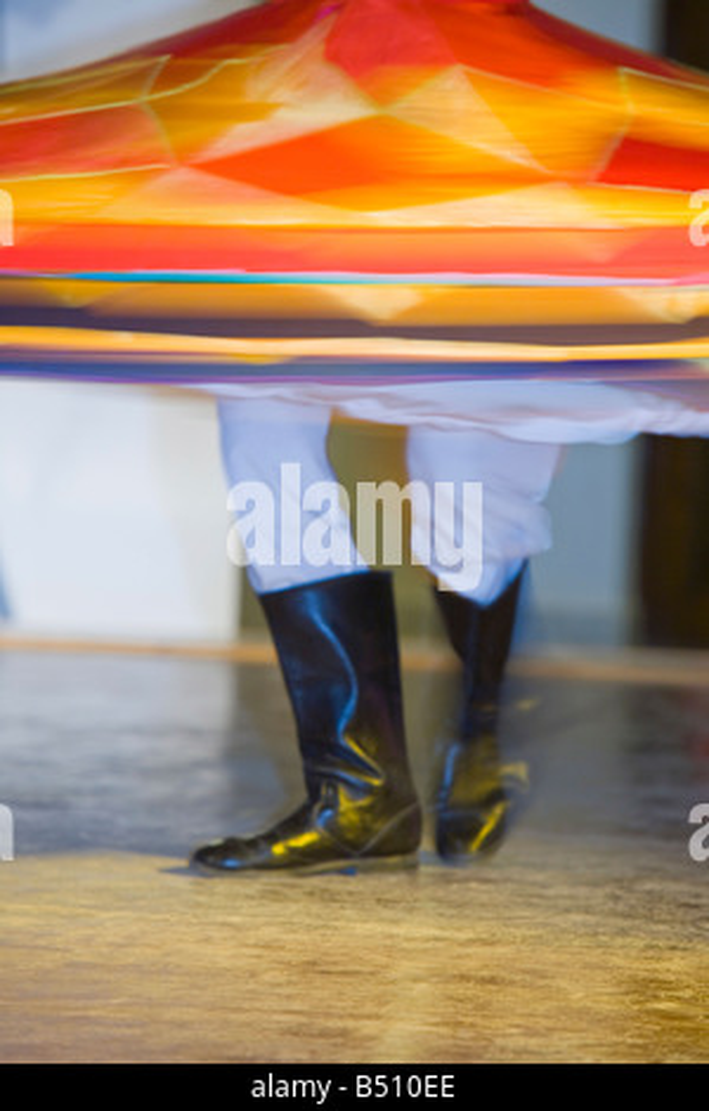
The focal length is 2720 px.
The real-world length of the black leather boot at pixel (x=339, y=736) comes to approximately 0.4 m.
